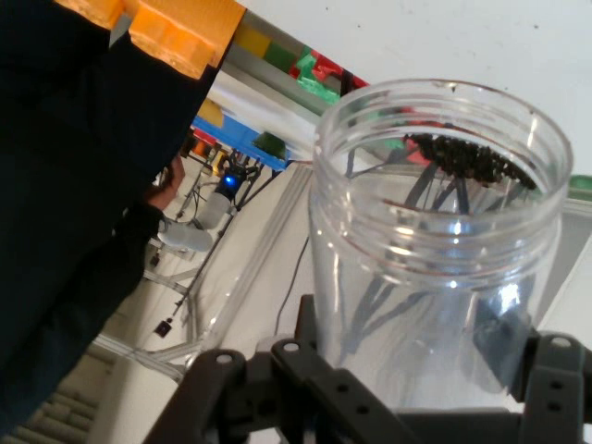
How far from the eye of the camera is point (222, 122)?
2.040 m

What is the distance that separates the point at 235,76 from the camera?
4.206 ft

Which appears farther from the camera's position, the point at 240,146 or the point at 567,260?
the point at 240,146

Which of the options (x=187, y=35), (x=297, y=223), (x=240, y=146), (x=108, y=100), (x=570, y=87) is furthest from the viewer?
(x=297, y=223)

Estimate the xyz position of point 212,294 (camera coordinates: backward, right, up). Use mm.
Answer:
(-3861, -577, -494)

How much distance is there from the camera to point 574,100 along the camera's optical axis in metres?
0.525

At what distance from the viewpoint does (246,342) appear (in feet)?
8.900

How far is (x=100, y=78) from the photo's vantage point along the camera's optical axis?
35.69 inches

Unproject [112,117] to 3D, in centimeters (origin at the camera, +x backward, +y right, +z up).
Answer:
(-91.2, -29.7, 17.1)

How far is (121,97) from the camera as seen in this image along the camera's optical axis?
0.916 metres

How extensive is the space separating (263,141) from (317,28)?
1.330 m

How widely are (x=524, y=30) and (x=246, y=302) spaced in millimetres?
2747

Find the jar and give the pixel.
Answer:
(436, 250)

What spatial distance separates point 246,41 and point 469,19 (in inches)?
91.66

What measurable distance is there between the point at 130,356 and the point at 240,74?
88.55 inches

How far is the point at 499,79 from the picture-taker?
56.6 centimetres

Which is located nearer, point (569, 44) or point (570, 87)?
point (569, 44)

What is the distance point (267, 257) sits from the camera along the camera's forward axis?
10.306 feet
